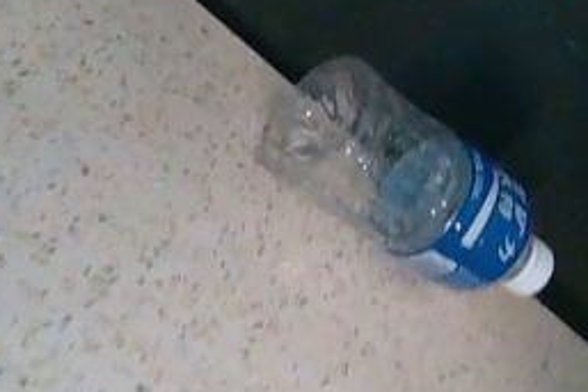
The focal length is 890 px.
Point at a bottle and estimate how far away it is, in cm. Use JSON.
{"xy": [344, 138], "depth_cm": 35.9}
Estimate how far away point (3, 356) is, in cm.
27.9
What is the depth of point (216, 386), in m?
0.337
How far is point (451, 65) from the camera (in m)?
0.406
